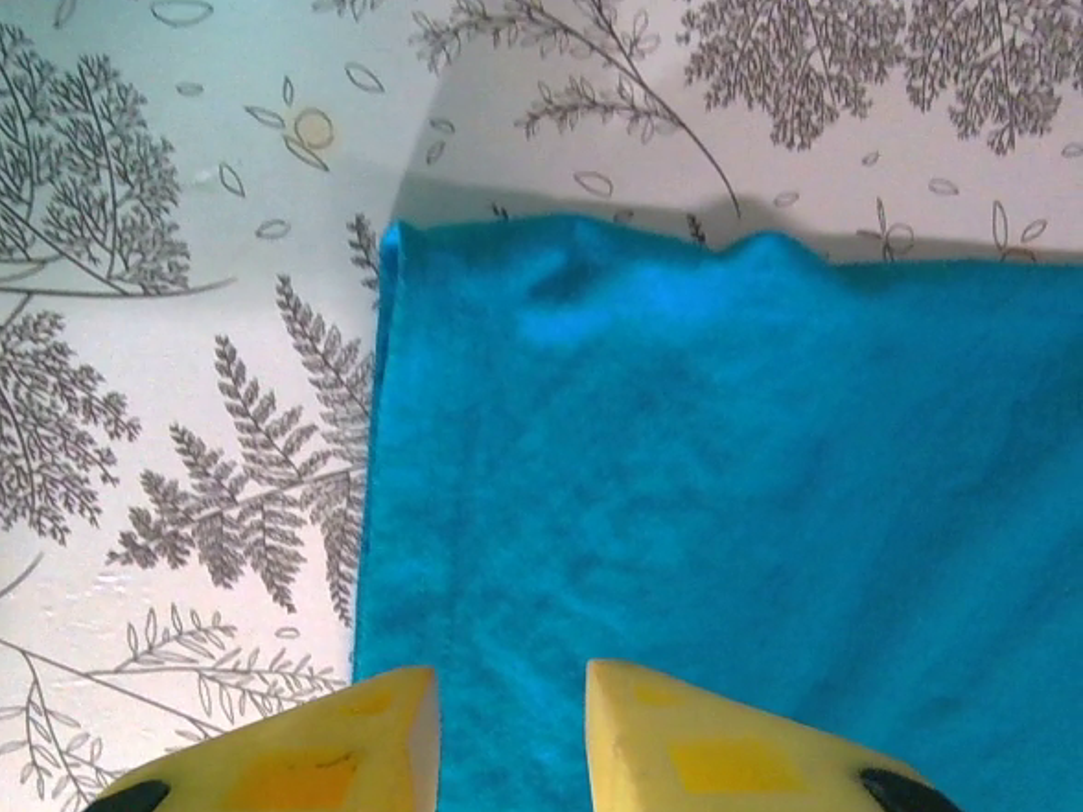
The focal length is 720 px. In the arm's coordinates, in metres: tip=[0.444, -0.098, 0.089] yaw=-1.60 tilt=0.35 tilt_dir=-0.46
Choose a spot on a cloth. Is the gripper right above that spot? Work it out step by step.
Cloth: at (757, 472)
Where the gripper would land: (465, 550)
Error right in the image ≈ 0.069 m
Error up in the image ≈ 0.015 m
Image right, in the arm's axes = (cos(yaw), sin(yaw)) = (cos(-1.60), sin(-1.60)) = (-0.029, -1.000)
Image up, in the arm's axes = (-sin(yaw), cos(yaw)) = (1.000, -0.029)
Move = error right × image right + error up × image up = 0.069 × (-0.029, -1.000) + 0.015 × (1.000, -0.029) = (0.013, -0.069) m
Target = tip + move = (0.444, -0.098) + (0.013, -0.069) = (0.457, -0.167) m
Distance to move = √(0.013² + (-0.069)²) = 0.070 m
Lined up (within 0.02 m)? 0.070 ≥ 0.02, so no
